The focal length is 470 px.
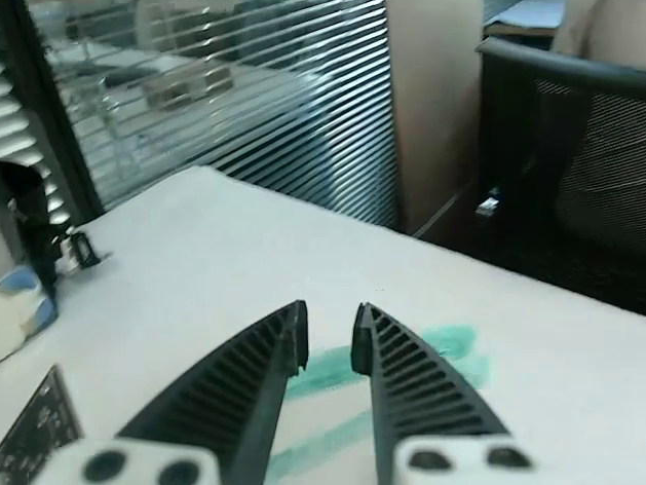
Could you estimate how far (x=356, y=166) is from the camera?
1.089 metres

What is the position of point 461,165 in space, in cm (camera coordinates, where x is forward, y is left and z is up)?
(128.2, -38.1, 21.0)

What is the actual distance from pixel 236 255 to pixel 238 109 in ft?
1.225

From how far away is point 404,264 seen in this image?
507 mm

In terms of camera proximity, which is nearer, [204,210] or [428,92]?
[204,210]

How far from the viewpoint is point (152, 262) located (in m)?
0.555

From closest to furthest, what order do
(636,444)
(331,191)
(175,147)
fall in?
(636,444) → (175,147) → (331,191)

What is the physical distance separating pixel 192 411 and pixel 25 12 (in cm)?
60.6

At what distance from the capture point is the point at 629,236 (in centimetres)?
59.2

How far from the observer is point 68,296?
0.521 metres

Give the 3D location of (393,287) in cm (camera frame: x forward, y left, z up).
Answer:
(48.0, -7.3, -4.6)

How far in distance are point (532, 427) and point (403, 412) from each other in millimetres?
312

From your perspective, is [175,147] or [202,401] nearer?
[202,401]

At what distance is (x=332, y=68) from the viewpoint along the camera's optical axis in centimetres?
95.2

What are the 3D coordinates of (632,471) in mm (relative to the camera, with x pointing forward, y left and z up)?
(319, -211, -156)

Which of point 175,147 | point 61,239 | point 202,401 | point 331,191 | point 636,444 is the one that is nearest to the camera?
point 202,401

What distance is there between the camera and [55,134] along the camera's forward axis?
0.587 m

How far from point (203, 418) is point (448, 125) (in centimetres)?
116.7

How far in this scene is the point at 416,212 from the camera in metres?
1.206

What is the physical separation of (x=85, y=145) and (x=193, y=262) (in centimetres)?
26.5

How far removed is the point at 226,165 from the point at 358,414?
577 mm

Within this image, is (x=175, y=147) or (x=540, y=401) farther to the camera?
(x=175, y=147)

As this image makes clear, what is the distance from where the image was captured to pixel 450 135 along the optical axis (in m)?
1.183
